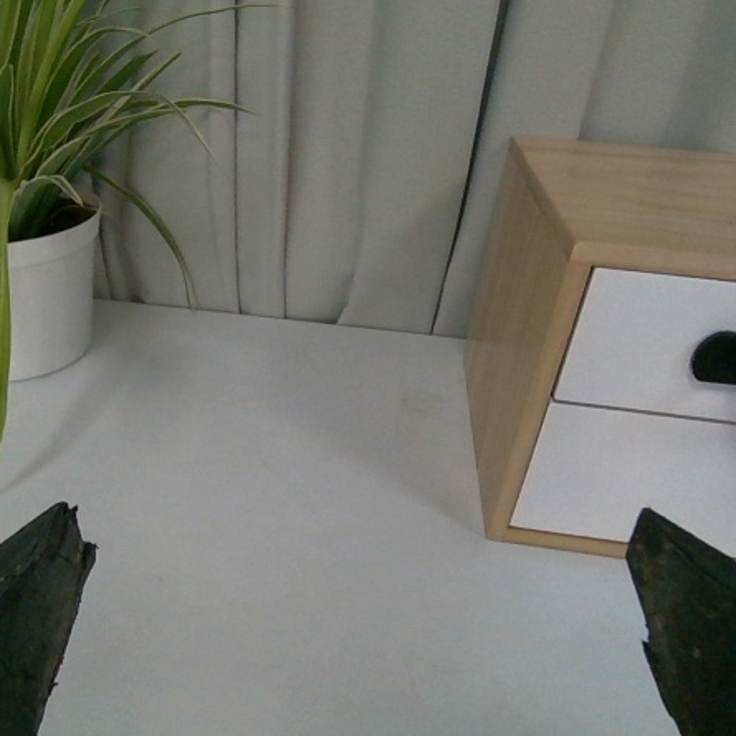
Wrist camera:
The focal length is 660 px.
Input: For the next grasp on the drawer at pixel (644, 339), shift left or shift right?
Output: The drawer at pixel (644, 339) is positioned to the gripper's right.
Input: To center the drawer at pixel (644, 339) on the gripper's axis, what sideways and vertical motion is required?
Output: The in-plane displacement from the gripper axis to the drawer at pixel (644, 339) amounts to 7.1 in right and 2.9 in down.
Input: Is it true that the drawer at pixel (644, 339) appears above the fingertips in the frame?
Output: Yes.
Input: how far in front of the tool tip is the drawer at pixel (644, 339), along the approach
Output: The approach depth from the fingertips to the drawer at pixel (644, 339) is about 9.5 in.
